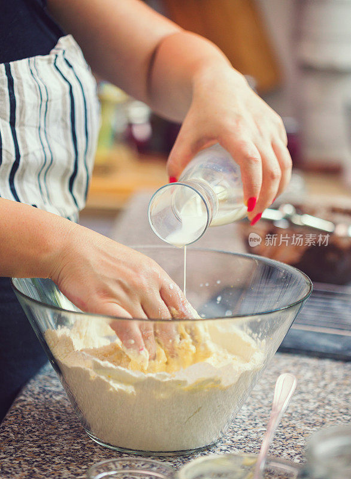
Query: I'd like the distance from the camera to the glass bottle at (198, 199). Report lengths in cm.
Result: 77.7 centimetres.
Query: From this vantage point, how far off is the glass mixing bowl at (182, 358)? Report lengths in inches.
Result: 27.0 inches.
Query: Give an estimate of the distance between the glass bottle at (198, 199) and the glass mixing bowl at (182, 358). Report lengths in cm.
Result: 16.2 centimetres.
